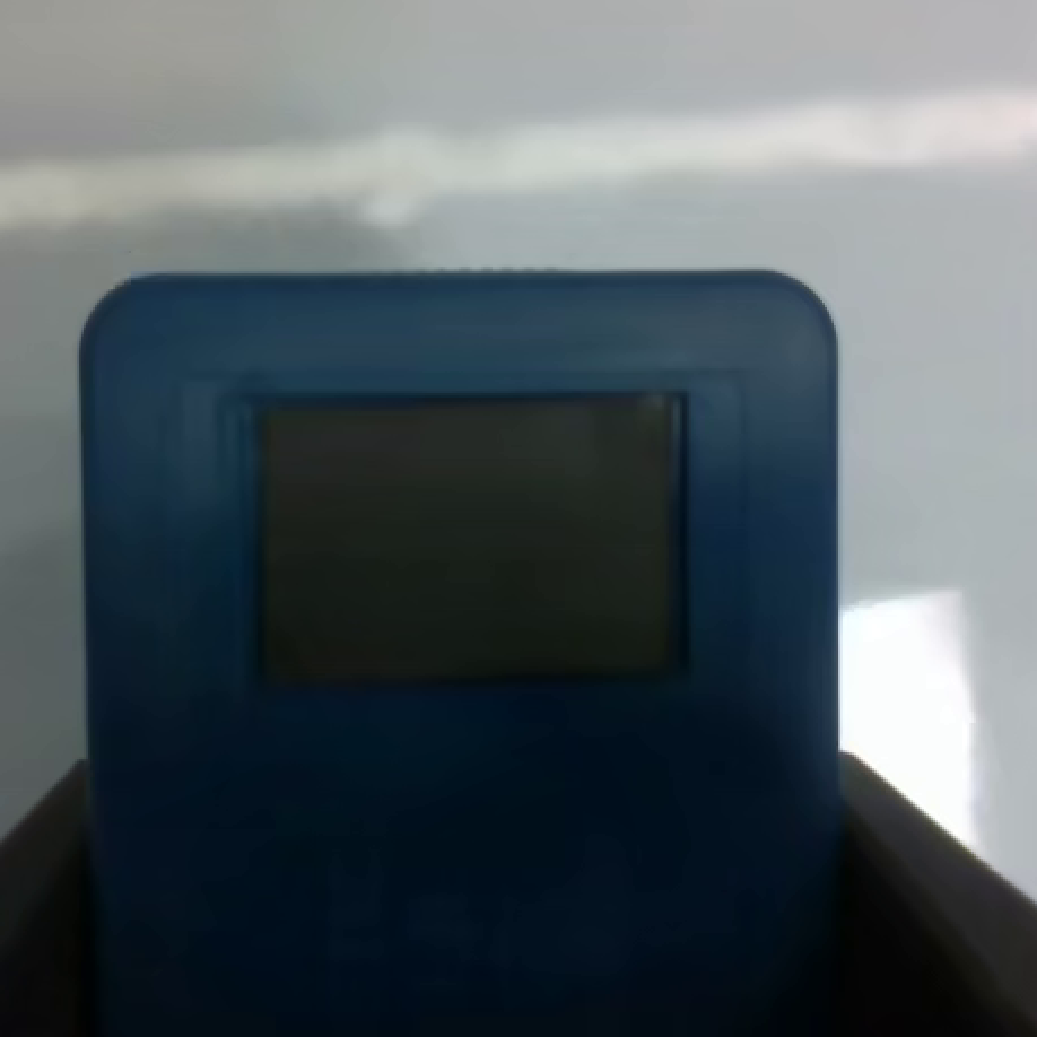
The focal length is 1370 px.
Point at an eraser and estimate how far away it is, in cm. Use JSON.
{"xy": [455, 520], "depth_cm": 10.5}
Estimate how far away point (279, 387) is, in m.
0.104
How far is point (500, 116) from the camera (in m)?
0.172
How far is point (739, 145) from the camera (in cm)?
17.3
